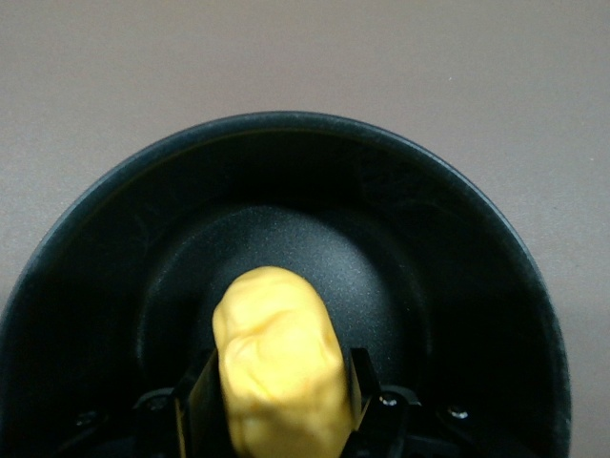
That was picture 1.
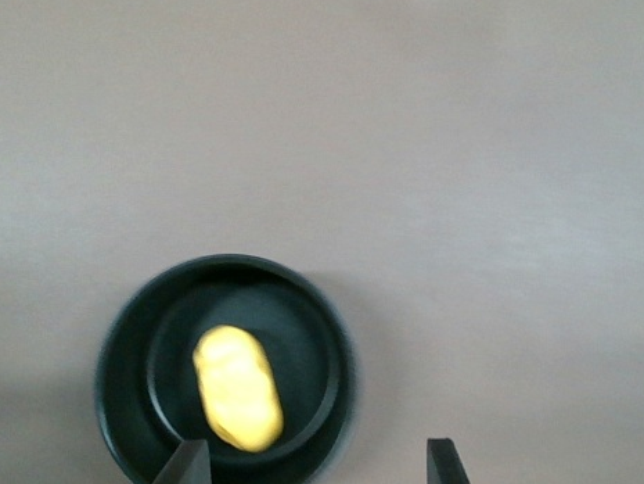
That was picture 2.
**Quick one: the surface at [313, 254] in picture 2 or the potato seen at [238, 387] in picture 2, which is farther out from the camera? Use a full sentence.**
Of the pair the potato seen at [238, 387] in picture 2 and the surface at [313, 254] in picture 2, the one farther out is the surface at [313, 254] in picture 2.

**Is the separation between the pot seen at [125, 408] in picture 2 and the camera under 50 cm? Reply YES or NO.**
YES

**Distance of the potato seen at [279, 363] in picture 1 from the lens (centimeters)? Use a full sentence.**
The potato seen at [279, 363] in picture 1 is at a depth of 13.2 cm.

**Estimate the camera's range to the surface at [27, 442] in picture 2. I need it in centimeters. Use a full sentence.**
Relative to the camera, the surface at [27, 442] in picture 2 sits at a depth of 42.2 cm.

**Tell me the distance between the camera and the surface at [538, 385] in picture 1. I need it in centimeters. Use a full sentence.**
Measured from the camera, the surface at [538, 385] in picture 1 is 11.7 cm away.

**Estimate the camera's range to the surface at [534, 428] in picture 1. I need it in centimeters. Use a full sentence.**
The range from the camera to the surface at [534, 428] in picture 1 is 11.8 cm.

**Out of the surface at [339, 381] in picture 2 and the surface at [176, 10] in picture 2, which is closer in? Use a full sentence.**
Between the surface at [339, 381] in picture 2 and the surface at [176, 10] in picture 2, the one more in the foreground is the surface at [339, 381] in picture 2.

